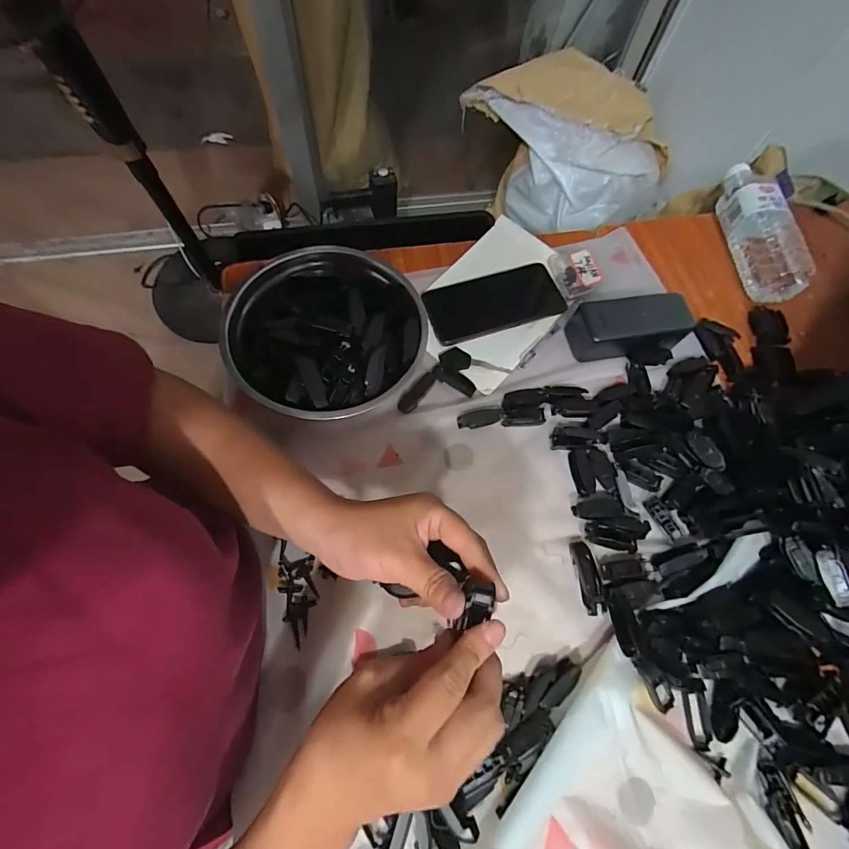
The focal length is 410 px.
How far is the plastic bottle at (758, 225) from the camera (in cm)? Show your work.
Edge pixels: (735, 165), (787, 299)
True span parallel to the image plane ≈ 19.3 cm
Apparent span = √((787 − 735)² + (299 − 165)²) = 144 px
Depth = focal length × true span / apparent span = 410 × 19.3 / 144 = 55.0 cm
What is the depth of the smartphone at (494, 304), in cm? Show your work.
Edge pixels: (429, 320), (556, 284)
True span parallel to the image plane ≈ 16.3 cm
Apparent span = √((556 − 429)² + (320 − 284)²) = 132 px
Depth = focal length × true span / apparent span = 410 × 16.3 / 132 = 50.6 cm
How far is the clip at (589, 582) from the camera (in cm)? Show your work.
Edge pixels: (579, 540), (598, 615)
True span parallel to the image plane ≈ 7.5 cm
Apparent span = √((598 − 579)² + (615 − 540)²) = 77 px
Depth = focal length × true span / apparent span = 410 × 7.5 / 77 = 39.9 cm
